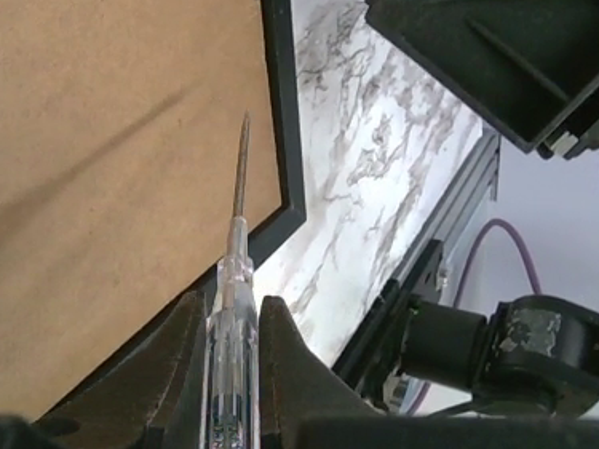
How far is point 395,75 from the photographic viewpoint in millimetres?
415

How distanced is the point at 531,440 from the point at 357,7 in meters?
0.33

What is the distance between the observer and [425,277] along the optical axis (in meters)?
0.54

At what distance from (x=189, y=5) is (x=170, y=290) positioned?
0.317 ft

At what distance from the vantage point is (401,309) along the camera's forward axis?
49.2 centimetres

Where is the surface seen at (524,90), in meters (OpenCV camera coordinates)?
(0.086, -0.052, 0.245)

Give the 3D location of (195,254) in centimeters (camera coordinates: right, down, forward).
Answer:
(-3.9, 1.1, 23.1)

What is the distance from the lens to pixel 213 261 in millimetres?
242

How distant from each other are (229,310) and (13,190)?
6.5cm

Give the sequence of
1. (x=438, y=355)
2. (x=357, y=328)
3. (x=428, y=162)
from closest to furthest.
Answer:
1. (x=357, y=328)
2. (x=438, y=355)
3. (x=428, y=162)

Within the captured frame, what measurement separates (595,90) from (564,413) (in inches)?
10.55

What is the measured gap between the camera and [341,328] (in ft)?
1.34

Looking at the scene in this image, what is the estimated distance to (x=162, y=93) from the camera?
19.7 centimetres

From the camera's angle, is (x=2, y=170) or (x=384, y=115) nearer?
(x=2, y=170)

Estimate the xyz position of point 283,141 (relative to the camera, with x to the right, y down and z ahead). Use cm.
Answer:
(-0.7, -3.6, 26.9)

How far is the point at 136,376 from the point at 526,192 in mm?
706

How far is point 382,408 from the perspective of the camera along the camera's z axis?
48.1cm

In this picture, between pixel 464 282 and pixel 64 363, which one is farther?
pixel 464 282

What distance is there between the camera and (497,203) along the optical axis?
0.76 meters

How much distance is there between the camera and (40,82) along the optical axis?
0.509 ft

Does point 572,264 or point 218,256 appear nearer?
point 218,256

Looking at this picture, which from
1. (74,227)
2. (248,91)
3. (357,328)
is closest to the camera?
(74,227)

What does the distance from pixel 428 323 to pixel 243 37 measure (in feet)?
1.05
